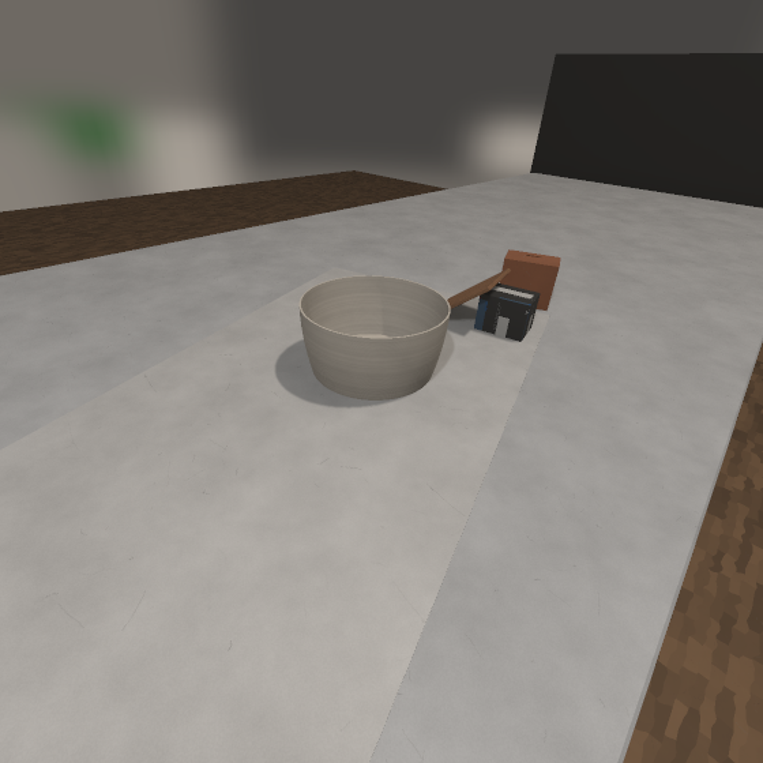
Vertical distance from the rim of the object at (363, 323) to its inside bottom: 6.0 cm
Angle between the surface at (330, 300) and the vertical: 5 deg
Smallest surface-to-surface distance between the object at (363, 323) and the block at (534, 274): 16.1 cm
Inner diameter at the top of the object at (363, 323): 12.7 cm
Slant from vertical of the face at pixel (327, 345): 4 deg
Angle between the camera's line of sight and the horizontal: 34 deg
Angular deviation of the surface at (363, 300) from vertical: 6 deg
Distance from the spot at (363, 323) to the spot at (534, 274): 22.3 cm
